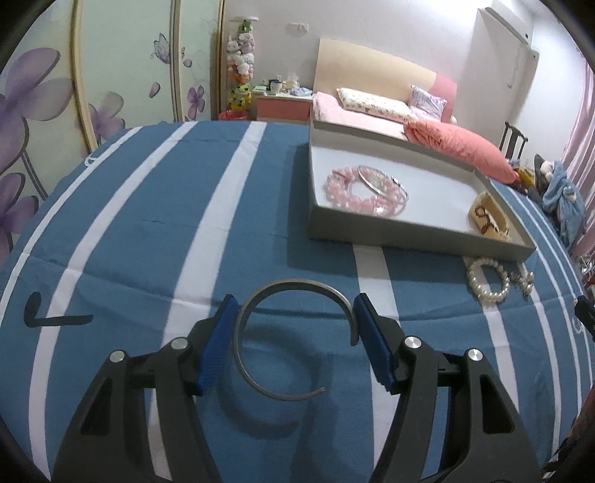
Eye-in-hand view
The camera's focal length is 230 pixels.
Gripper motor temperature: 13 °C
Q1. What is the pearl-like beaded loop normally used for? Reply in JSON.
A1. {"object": "beaded bracelet", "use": "worn on the wrist as jewellery"}

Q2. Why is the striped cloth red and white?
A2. The striped cloth is actually blue and white, not red and white.

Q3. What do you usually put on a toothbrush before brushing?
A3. Toothpaste

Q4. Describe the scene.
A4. A gripper is over a blue cloth with white stripes, with an open metal bangle between its jaws. A shallow box holding pieces of jewellery sits beyond it, with more beaded jewellery on the cloth. Behind are a bed with pink bedding and sliding doors decorated with purple flowers.

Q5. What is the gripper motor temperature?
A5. 13 °C

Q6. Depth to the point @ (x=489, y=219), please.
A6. 8.5 inches

